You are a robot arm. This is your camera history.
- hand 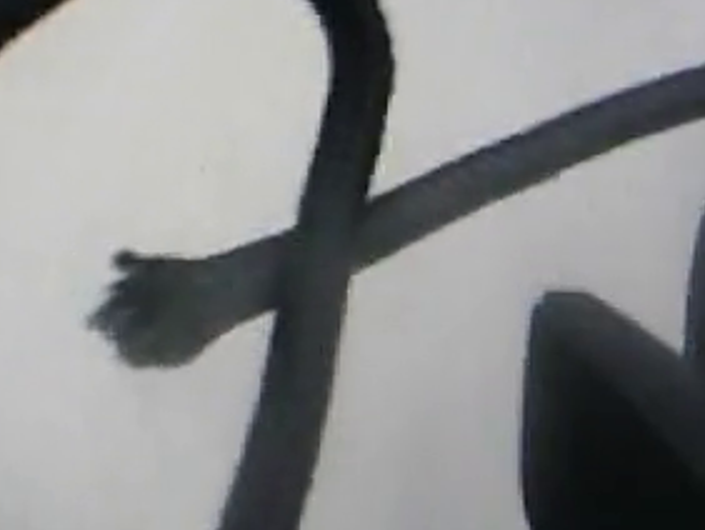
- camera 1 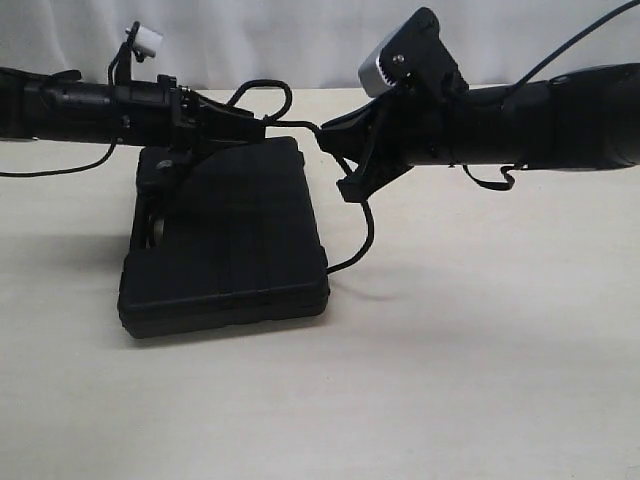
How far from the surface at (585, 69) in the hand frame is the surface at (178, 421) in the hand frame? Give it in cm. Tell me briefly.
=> Best guess: 36.8 centimeters.
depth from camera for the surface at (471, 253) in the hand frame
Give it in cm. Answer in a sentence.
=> That's 47.8 centimeters.
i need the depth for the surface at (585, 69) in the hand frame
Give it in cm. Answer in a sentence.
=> The depth is 64.6 centimeters.
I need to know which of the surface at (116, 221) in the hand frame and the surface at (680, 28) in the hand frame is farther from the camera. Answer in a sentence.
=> The surface at (680, 28) in the hand frame is the farther one.
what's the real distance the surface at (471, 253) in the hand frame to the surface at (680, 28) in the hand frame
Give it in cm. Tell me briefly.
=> Straight line: 33.5 centimeters.
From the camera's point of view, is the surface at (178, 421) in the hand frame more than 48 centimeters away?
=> No.
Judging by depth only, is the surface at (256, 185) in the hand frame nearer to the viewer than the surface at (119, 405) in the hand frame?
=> No.
